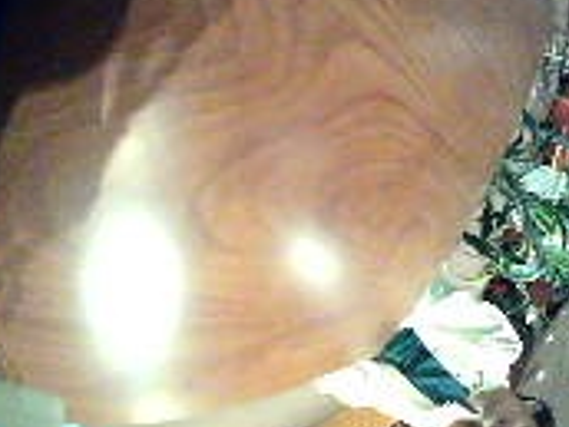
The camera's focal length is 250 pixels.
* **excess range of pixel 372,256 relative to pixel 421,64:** 0.06 meters
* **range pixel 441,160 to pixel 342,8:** 0.13 meters
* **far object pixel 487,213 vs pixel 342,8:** pixel 487,213
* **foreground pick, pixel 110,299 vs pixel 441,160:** pixel 110,299
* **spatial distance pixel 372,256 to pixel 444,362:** 0.63 meters
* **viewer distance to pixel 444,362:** 0.52 meters
